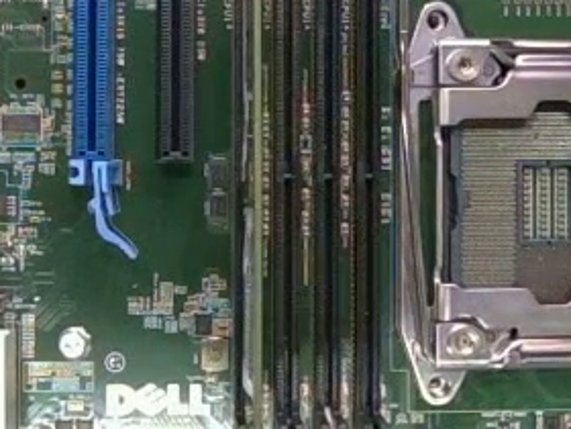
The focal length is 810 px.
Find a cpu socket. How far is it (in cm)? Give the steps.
Position in the image: (553, 248)
Opposite edges: (553, 42), (557, 367)
Size in pixels = √((557 - 553)² + (367 - 42)²) = 325 px
Physical size ≈ 8.3 cm
Distance = focal length × physical size / size in pixels = 810 × 8.3 / 325 = 20.7 cm
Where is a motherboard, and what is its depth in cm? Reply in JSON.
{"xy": [182, 54], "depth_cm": 20.6}
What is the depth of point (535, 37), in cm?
21.1
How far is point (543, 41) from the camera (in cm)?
20.8
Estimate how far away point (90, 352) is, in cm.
20.6
